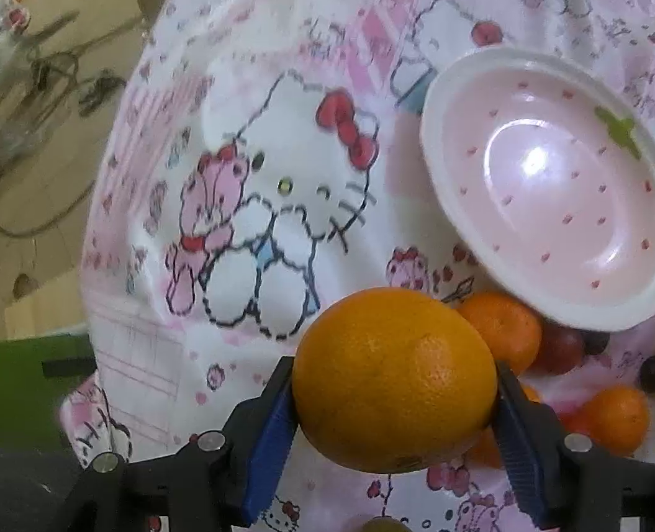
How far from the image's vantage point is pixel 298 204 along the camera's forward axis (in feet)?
0.590

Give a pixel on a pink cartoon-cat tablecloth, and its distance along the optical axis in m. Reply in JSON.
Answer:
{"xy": [280, 58], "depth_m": 0.199}

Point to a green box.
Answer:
[19,387]

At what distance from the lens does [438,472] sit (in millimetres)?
153

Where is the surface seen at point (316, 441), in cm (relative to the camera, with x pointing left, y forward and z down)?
(0.4, 9.7, 4.8)

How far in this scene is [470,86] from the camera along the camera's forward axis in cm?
20.8

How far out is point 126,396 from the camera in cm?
15.8

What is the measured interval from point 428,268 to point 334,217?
0.053m

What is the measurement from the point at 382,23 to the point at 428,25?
4.1 centimetres

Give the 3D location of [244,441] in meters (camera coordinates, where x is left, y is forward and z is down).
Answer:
(0.020, 0.079, 0.039)

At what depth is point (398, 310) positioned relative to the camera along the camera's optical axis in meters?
0.094

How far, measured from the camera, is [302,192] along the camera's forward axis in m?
0.180

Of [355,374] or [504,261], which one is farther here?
[504,261]

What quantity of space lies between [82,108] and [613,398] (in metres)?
1.159

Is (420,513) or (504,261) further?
(504,261)

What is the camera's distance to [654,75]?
24.1 centimetres

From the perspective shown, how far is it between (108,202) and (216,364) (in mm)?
158

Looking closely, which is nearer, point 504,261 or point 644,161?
point 504,261

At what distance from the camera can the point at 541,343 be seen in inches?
6.33
